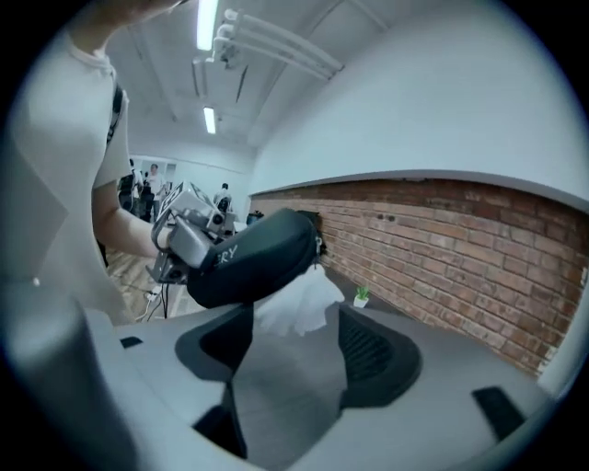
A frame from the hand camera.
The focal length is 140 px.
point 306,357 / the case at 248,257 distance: 0.362 m.
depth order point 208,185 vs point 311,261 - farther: Point 208,185.
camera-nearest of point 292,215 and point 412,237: Point 292,215.
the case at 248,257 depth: 0.099 m.
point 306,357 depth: 0.292 m.
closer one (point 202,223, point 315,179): Point 202,223.
